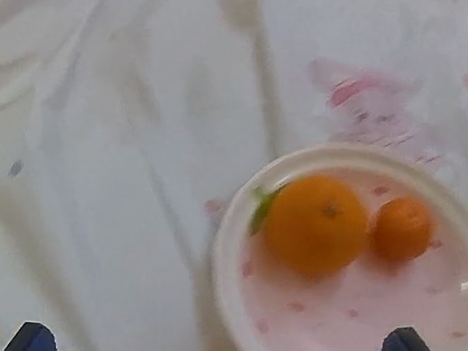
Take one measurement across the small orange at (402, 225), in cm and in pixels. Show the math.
Actual span ≈ 4.3 cm
Edges: (402, 197), (402, 261)
Span in pixels = 261 - 197 = 64 px
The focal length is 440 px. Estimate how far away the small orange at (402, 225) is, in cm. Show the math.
Depth = focal length · actual span / span in pixels = 440 · 4.3 / 64 = 29.6 cm
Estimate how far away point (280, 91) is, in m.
0.343
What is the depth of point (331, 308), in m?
0.272
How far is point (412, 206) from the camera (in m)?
0.277
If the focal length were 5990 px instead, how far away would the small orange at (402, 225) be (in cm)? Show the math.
Depth = focal length · actual span / span in pixels = 5990 · 4.3 / 64 = 402.5 cm
